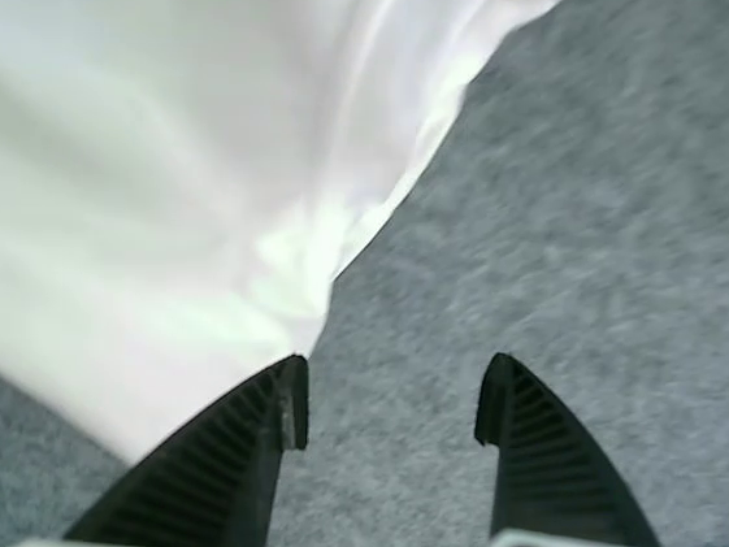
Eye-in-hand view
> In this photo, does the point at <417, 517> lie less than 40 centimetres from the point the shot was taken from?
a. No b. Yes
b
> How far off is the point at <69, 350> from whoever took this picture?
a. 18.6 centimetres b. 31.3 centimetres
a
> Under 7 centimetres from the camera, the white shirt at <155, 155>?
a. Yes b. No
b
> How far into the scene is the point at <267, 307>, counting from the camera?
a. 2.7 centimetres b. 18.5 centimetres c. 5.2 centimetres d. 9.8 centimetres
b
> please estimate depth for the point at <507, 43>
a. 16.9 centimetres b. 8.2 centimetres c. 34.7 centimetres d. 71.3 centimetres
a
